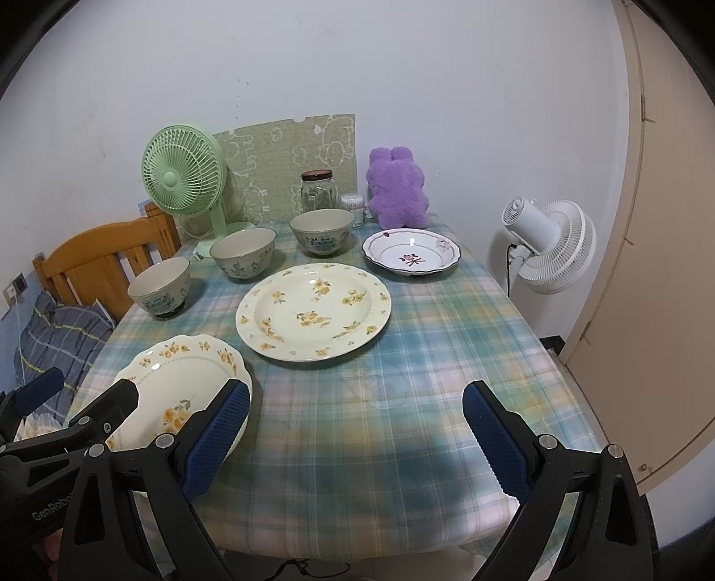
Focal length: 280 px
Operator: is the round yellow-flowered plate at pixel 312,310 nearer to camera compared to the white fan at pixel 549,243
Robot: Yes
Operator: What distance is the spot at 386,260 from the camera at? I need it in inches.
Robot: About 19.7 in
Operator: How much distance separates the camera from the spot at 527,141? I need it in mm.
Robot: About 609 mm
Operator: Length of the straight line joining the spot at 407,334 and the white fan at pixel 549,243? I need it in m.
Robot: About 0.548 m
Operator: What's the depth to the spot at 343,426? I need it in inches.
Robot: About 10.0 in
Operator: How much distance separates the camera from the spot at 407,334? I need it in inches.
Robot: About 14.0 in
